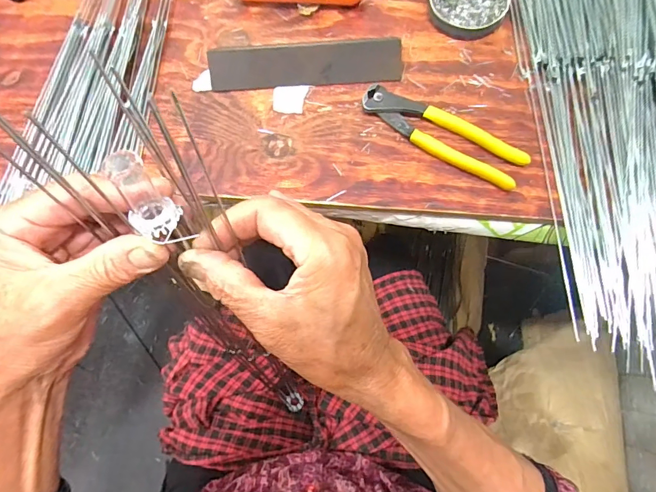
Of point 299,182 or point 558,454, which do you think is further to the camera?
point 558,454

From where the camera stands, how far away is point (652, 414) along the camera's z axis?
0.833m

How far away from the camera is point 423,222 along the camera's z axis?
1.297ft

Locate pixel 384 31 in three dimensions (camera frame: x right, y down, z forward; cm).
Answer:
(6.2, -23.1, 43.2)

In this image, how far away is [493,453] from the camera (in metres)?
0.248

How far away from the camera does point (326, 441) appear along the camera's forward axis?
463mm

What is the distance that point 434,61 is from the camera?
0.416 meters

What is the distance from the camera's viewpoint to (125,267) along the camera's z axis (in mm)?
206

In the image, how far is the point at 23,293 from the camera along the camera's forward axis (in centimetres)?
19.8

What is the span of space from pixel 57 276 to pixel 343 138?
0.276 m

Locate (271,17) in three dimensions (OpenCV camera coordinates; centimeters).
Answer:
(-6.2, -25.3, 44.8)

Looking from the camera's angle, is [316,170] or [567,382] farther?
[567,382]

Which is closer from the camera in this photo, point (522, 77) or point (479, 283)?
point (522, 77)

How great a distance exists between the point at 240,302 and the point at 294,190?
0.648 ft

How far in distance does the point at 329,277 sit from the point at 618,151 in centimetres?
33.3

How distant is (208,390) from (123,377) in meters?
0.723

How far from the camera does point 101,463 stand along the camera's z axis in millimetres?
1009

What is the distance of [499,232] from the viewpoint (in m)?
0.392

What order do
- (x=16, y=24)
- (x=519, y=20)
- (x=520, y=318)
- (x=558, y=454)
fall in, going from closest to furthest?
(x=519, y=20) → (x=16, y=24) → (x=558, y=454) → (x=520, y=318)

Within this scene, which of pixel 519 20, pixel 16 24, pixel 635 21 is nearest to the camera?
pixel 635 21

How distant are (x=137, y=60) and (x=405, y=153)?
0.991 feet

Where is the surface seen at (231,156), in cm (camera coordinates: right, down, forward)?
(-9.5, -9.0, 40.6)

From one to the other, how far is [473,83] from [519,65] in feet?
0.166
